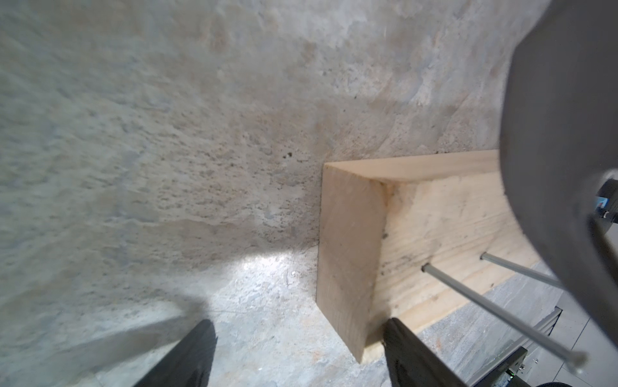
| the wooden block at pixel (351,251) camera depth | 9.1 centimeters |
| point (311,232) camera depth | 11.0 centimeters |
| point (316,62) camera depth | 8.5 centimeters |
